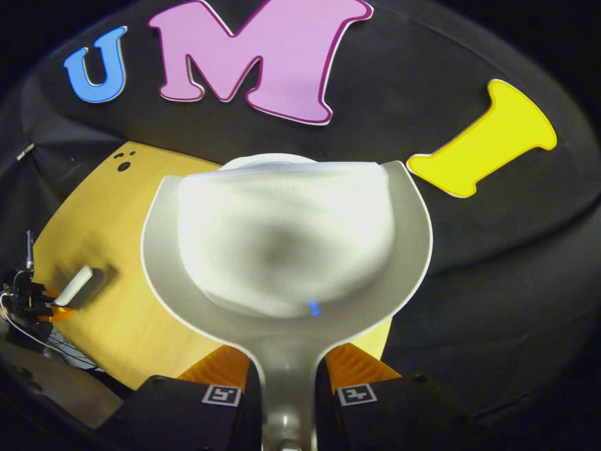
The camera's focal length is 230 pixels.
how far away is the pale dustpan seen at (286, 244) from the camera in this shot 0.172 m.
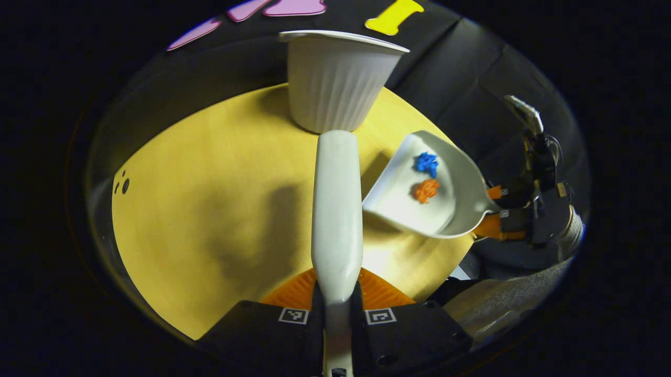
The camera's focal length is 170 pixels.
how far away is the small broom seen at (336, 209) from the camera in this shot 0.105 m.
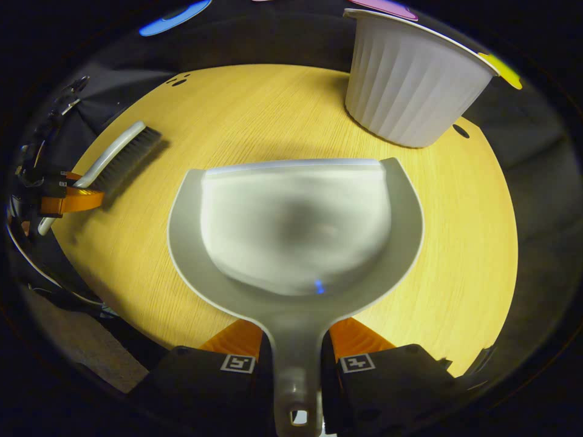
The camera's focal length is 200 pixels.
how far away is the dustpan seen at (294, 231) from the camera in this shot 0.171 m.
